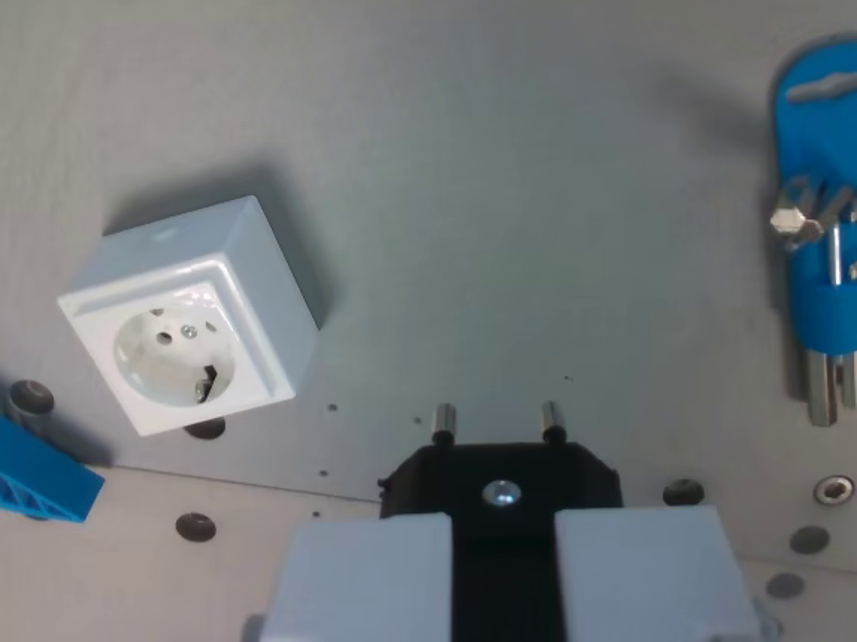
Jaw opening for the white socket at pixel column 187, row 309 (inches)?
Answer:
3.0 inches.
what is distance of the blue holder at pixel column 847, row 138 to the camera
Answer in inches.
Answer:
12.5 inches.
